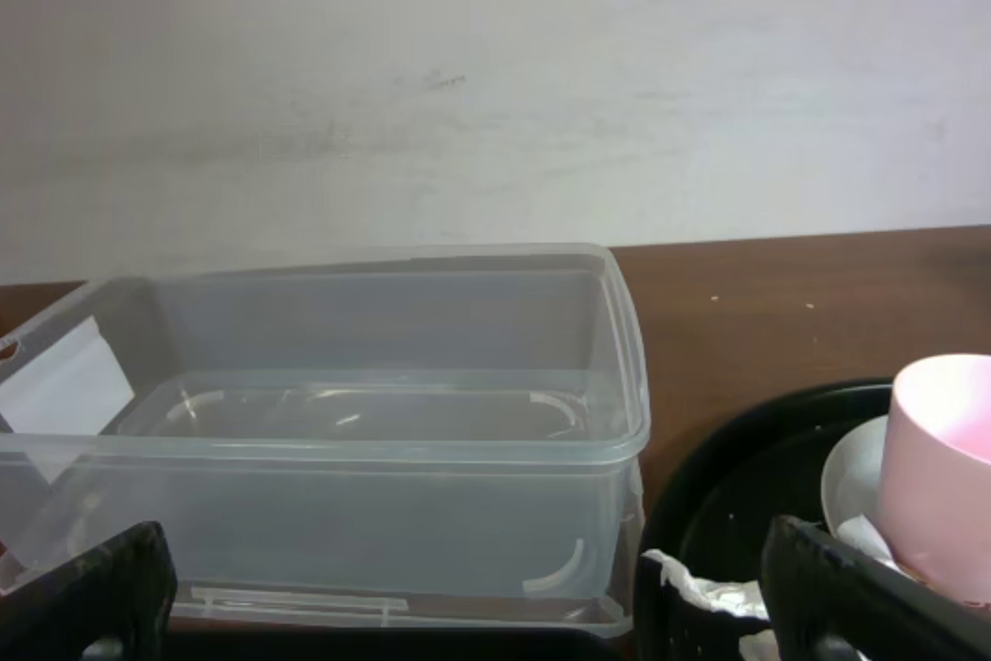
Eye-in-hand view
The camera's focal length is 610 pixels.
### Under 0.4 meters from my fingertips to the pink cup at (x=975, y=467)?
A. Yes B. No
A. Yes

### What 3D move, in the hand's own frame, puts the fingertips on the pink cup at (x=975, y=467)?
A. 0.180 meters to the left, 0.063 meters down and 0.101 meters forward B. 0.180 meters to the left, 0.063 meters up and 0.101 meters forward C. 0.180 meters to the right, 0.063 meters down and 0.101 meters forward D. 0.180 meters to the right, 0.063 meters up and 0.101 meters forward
C. 0.180 meters to the right, 0.063 meters down and 0.101 meters forward

